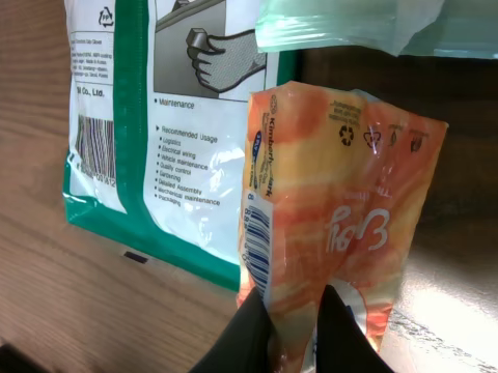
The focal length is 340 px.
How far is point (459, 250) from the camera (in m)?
0.10
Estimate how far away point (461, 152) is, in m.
0.10
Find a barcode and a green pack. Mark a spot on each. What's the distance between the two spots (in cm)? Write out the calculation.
Barcode: at (95, 146), depth ≈ 16.0 cm
Green pack: at (170, 66), depth ≈ 12.7 cm
Difference across the image ≈ 5.4 cm
Depth difference = 16.0 − 12.7 = 3.3 cm
Straight-line distance = √(difference across the image² + depth difference²) = √(5.4² + 3.3²) = 6.3 cm
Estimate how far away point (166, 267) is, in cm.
17.8
